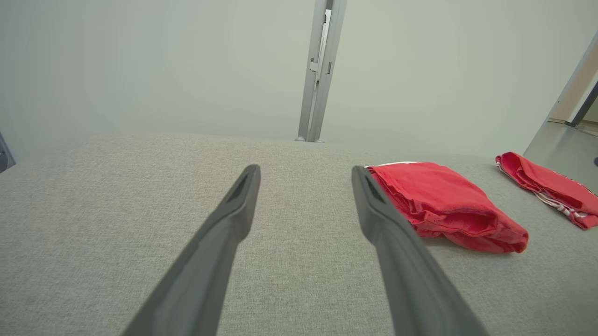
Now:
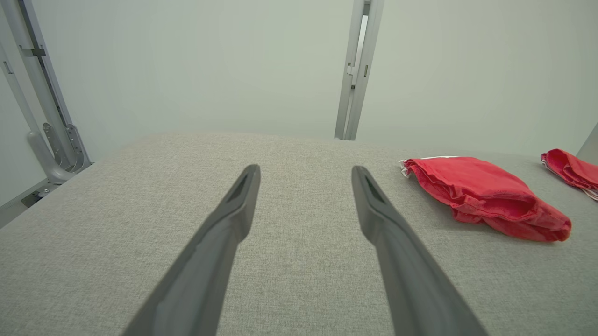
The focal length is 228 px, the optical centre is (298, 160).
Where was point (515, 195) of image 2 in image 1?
[475, 210]
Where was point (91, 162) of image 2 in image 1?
[15, 163]
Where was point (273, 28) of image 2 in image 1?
[229, 16]
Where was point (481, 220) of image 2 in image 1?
[441, 234]
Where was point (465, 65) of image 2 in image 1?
[425, 66]
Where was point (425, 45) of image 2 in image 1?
[388, 43]
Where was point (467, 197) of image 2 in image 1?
[427, 213]
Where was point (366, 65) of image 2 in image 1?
[329, 62]
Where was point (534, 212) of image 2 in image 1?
[494, 227]
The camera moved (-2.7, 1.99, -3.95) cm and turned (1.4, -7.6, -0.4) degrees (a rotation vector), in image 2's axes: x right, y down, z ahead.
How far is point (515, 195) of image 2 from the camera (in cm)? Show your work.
Same point in image 1: (475, 210)
Lens distortion: too large to triangulate
Estimated depth ≈ 24.9 cm
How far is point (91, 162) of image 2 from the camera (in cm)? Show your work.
Same point in image 1: (15, 163)
Lens distortion: too large to triangulate
Estimated depth ≈ 91.0 cm
